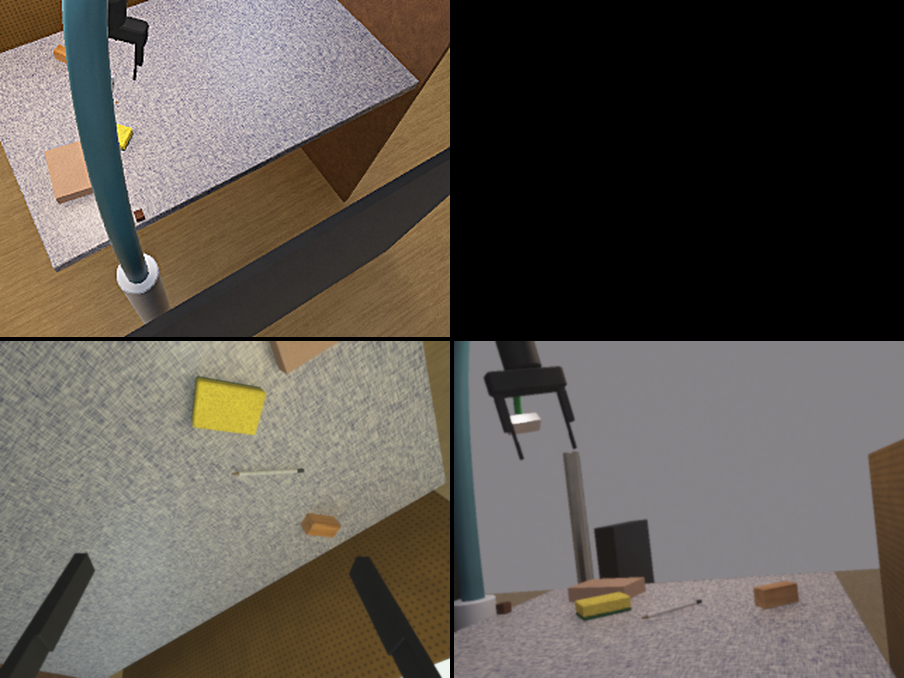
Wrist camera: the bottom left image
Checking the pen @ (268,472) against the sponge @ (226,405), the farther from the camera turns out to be the pen.
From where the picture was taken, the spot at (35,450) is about 34 cm away.
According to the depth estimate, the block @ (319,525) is 49 cm from the camera.
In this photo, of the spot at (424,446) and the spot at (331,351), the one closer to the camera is the spot at (331,351).
